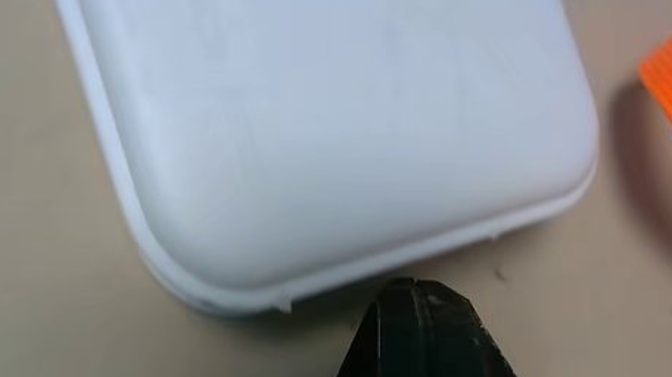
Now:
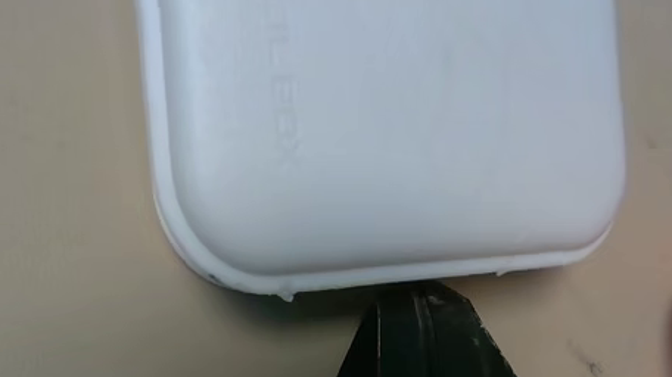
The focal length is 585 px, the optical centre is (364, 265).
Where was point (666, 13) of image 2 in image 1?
out of view
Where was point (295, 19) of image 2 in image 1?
out of view
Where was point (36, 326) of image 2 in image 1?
out of view
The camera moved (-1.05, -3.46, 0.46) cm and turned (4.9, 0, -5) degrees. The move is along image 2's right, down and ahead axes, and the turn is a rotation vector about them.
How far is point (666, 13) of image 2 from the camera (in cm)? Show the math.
Same point in image 1: out of view, so can't triangulate
Depth ≈ 15.9 cm
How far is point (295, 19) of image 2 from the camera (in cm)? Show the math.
Same point in image 1: out of view, so can't triangulate
Depth ≈ 9.1 cm
